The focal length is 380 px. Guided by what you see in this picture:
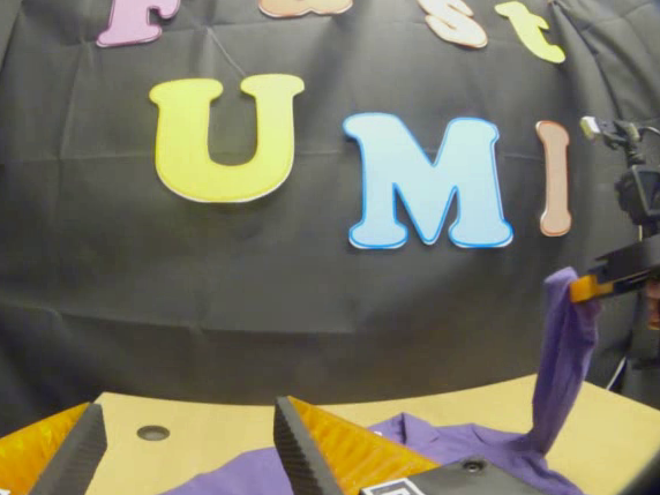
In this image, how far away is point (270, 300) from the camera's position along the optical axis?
0.757 metres

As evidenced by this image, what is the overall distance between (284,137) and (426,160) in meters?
0.334

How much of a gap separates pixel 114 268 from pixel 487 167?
92.9 cm

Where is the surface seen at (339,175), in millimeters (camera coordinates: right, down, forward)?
(27, -175, 803)

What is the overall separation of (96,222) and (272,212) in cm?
41.5

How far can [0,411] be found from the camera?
24.97 inches

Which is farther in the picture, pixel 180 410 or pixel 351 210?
pixel 351 210

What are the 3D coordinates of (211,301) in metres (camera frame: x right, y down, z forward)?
(-0.244, 0.132, 0.740)

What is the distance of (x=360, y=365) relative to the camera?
0.786m

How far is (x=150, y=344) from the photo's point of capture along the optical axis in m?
0.713

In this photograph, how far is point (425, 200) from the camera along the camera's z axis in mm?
812

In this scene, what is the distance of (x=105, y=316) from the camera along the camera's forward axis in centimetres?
70.3

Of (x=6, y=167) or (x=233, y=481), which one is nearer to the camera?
(x=233, y=481)

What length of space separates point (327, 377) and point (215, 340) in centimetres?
26.4

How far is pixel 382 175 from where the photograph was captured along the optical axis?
0.806m

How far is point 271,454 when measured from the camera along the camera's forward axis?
1.654 feet

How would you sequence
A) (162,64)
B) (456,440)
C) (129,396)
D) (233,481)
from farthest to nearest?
(162,64) > (129,396) > (456,440) > (233,481)

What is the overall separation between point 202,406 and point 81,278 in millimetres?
438

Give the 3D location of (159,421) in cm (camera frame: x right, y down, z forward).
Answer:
(-28.3, 37.7, 56.3)

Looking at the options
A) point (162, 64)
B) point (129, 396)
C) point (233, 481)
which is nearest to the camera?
point (233, 481)

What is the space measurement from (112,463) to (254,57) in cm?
103.7

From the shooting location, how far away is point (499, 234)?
838 mm

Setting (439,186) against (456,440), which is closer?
(456,440)
